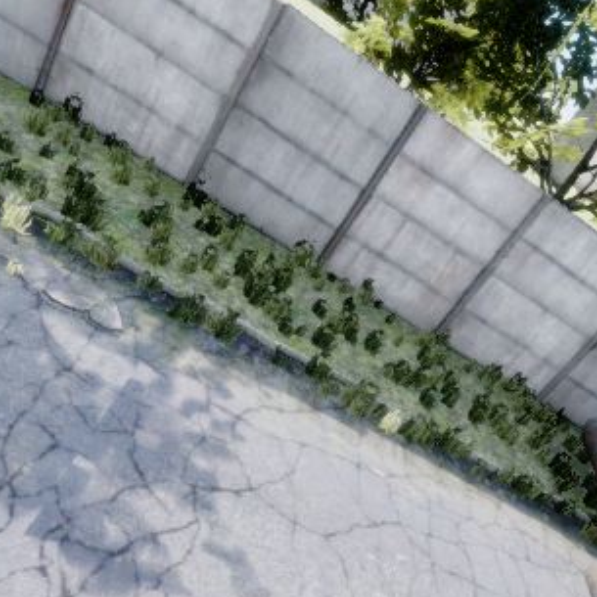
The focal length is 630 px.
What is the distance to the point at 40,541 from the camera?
5237 mm

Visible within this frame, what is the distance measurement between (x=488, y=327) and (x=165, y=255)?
22.7 feet

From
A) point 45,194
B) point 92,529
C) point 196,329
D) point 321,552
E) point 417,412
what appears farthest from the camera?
point 417,412

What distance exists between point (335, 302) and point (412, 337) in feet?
6.15

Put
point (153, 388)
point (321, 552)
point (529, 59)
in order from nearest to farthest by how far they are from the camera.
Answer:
1. point (321, 552)
2. point (153, 388)
3. point (529, 59)

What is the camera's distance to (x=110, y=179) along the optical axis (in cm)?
1111

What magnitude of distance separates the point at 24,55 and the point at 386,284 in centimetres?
757

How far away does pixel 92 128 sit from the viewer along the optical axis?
12.4 meters

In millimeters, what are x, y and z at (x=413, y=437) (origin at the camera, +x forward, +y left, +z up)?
(9256, -1781, -2142)

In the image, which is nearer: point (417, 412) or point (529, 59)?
point (417, 412)

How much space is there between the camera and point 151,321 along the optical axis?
848cm

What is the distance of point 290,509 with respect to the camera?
691 centimetres

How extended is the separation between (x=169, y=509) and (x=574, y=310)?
969 centimetres

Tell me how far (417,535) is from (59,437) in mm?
4365

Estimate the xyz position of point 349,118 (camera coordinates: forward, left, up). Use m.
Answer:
(11.64, -0.99, 3.19)

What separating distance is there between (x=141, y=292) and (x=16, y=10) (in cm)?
608

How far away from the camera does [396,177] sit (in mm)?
11942

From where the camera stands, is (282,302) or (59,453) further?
(282,302)

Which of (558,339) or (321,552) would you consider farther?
(558,339)

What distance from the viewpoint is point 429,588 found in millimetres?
6960

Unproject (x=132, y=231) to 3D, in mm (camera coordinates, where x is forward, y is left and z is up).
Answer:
(10129, 2458, 953)

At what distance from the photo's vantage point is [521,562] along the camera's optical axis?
27.2 ft

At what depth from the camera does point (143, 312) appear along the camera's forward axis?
857cm
